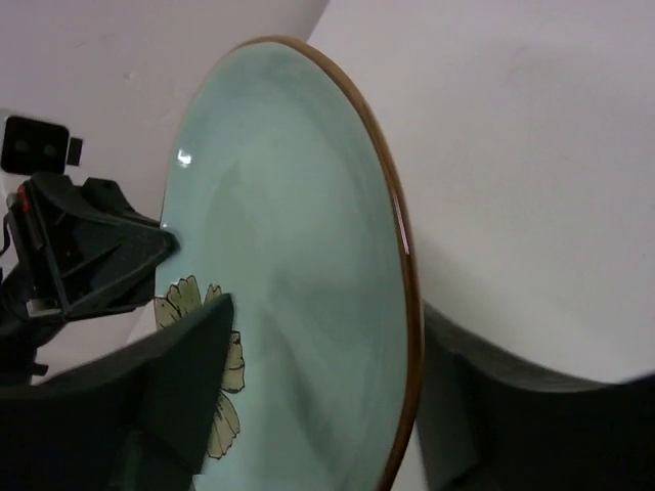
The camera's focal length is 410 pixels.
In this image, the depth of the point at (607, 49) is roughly 24cm.
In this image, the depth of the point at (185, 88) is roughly 57cm.
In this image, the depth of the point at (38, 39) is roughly 48cm.
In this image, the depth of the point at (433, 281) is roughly 29cm.
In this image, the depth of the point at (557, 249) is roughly 23cm.
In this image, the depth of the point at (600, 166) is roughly 23cm.
